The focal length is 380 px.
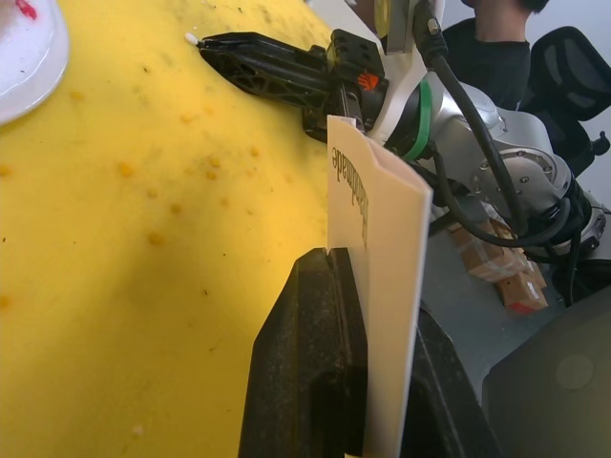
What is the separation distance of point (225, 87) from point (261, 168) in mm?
56

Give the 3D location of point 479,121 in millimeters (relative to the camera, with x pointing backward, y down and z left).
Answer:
(-174, -50, -83)

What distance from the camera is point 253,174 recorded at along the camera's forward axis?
0.193m

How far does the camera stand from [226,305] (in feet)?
0.469

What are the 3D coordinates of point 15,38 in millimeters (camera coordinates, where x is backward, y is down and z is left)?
(-121, -62, 94)

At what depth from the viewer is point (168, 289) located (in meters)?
0.130

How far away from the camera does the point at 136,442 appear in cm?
10.2

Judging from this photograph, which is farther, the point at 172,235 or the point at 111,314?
the point at 172,235

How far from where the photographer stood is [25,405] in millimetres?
90

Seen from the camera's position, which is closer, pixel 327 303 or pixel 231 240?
pixel 327 303

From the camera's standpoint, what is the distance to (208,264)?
14.7 centimetres

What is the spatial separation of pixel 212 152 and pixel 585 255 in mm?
286

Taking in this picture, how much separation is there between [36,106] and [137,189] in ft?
0.143

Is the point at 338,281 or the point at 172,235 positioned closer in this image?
the point at 338,281

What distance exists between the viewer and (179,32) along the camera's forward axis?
0.691 feet

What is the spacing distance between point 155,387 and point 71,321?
1.22 inches

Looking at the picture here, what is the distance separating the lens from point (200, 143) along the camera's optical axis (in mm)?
177
